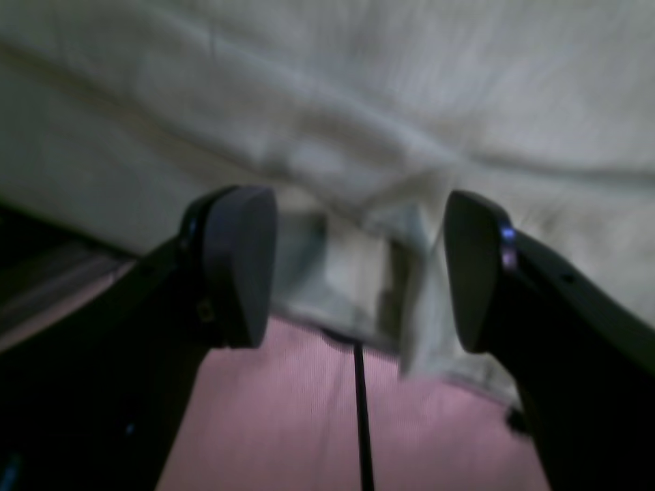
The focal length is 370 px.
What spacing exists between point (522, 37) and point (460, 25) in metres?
0.02

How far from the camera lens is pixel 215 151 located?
148mm

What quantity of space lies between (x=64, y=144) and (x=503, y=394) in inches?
8.52

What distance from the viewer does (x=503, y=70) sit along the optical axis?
0.14 m

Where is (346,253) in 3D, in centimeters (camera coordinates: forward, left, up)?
(15.7, -0.8, -0.3)

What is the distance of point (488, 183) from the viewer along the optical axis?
14.8 centimetres

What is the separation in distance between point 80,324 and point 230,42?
0.11m

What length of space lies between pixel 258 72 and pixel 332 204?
0.183ft

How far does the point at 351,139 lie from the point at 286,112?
27 mm

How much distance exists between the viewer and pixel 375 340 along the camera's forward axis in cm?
17.2

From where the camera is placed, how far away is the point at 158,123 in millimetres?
146

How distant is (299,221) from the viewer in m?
0.15

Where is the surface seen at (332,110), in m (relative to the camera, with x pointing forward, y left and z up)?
(0.143, -0.002, 0.052)

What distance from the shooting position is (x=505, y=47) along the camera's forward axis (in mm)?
133

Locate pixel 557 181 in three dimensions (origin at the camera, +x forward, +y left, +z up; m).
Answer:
(0.147, -0.095, 0.027)

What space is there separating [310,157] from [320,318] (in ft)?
0.23

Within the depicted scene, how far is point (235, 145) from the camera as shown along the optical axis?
0.484ft

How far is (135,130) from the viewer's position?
0.482 ft
